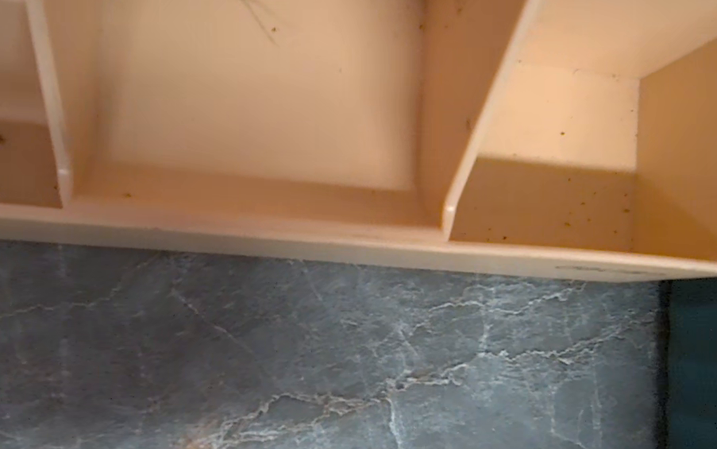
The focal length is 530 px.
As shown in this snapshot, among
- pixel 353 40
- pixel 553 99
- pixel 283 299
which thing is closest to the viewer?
pixel 353 40

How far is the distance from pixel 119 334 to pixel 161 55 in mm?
72

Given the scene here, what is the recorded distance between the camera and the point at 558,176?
0.18 m

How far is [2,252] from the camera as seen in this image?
5.53 inches

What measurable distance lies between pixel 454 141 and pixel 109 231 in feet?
0.26

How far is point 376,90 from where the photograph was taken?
138mm

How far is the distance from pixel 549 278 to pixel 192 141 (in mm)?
121

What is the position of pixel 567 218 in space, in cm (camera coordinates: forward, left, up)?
(17.7, -6.4, 0.0)

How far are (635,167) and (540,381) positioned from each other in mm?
71

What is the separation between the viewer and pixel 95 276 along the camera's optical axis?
0.15 metres

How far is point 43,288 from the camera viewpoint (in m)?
0.14

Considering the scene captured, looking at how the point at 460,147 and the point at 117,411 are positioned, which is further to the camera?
the point at 117,411

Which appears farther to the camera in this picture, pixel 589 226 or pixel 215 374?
pixel 589 226

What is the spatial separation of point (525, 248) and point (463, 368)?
5.9 centimetres

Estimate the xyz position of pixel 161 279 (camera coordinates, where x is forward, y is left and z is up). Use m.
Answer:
(0.151, 0.058, -0.015)

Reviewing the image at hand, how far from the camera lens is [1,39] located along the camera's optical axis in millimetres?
100

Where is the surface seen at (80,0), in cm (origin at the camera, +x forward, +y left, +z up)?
(10.8, 5.5, 4.0)

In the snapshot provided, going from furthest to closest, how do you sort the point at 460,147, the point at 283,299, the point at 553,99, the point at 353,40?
1. the point at 553,99
2. the point at 283,299
3. the point at 353,40
4. the point at 460,147

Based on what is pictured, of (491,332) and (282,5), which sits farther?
(491,332)

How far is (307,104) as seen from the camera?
13.4cm

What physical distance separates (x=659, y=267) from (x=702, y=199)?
36 millimetres

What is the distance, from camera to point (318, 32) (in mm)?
137

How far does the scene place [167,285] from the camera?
151 millimetres
